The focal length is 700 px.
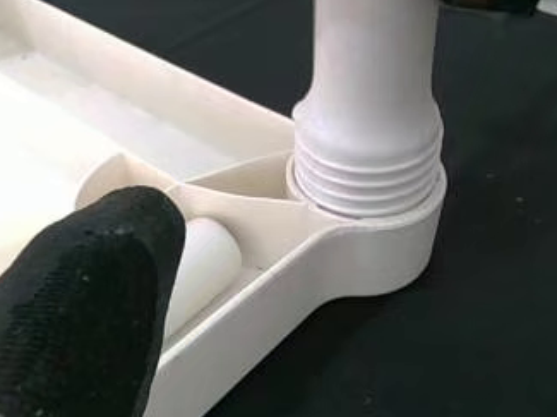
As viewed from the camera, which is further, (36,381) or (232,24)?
(232,24)

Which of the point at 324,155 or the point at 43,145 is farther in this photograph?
the point at 43,145

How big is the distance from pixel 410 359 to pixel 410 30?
0.115 m

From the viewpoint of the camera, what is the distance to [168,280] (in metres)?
0.098

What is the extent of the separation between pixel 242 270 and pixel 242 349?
3.8cm

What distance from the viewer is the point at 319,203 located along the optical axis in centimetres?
25.3

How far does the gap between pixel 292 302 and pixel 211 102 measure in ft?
0.357

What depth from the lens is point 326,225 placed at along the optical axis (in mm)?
251

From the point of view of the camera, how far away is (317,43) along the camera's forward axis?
23.4cm

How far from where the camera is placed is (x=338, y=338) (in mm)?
257

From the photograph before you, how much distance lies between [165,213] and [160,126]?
255 millimetres

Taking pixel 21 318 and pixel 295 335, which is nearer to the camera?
pixel 21 318

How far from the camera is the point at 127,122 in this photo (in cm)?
35.2

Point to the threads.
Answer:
(367, 170)

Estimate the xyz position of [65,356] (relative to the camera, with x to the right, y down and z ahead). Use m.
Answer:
(-0.020, 0.014, 0.072)

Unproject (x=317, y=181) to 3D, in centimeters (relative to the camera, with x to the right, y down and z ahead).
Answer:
(1.4, -1.0, 25.1)

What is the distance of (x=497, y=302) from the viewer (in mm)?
264

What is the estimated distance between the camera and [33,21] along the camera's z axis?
1.319 feet
